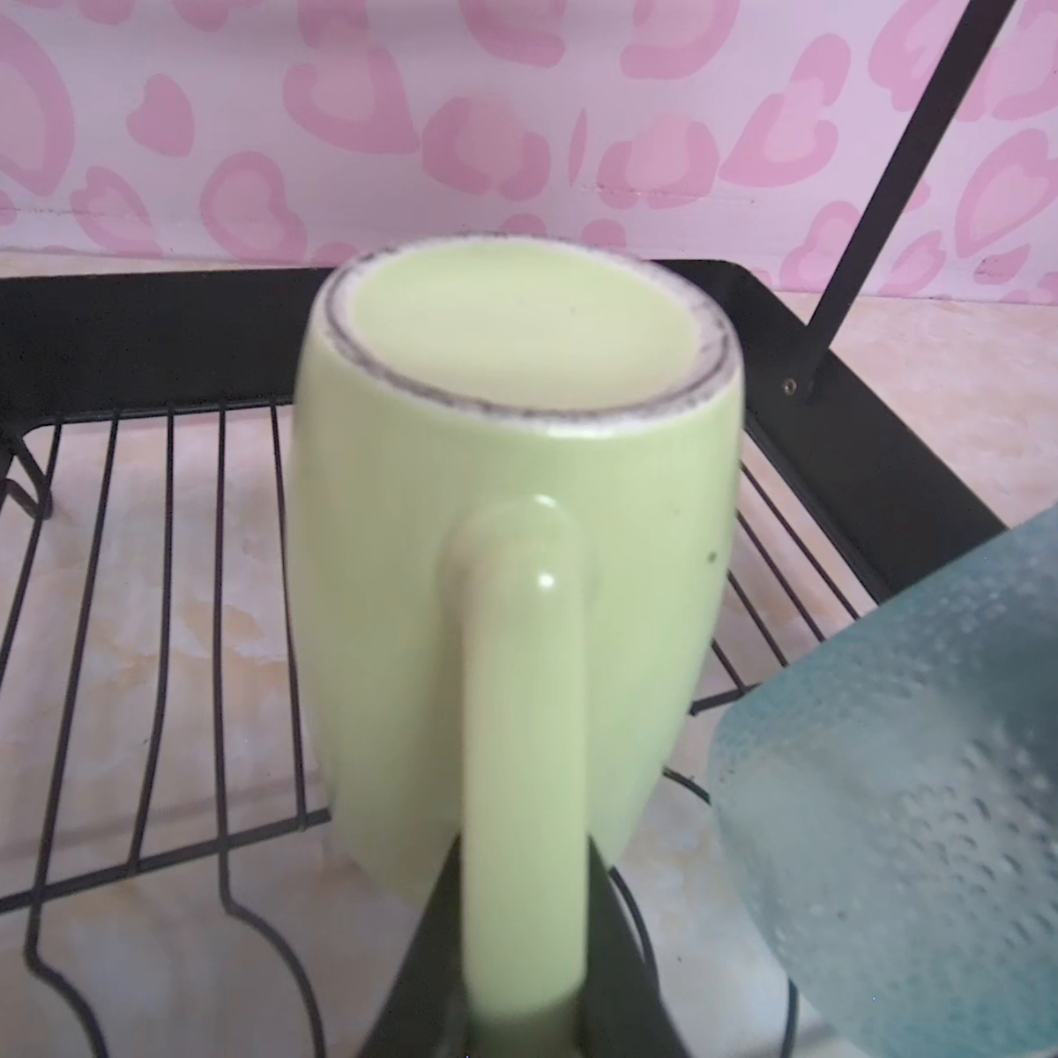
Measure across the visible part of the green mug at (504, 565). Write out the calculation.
Physical size ≈ 9.6 cm
Opposite edges: (468, 994), (533, 238)
Apparent size = √((533 − 468)² + (994 − 238)²) = 759 px
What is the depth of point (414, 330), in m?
0.076
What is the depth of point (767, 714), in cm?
13.9
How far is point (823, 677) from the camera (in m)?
0.129
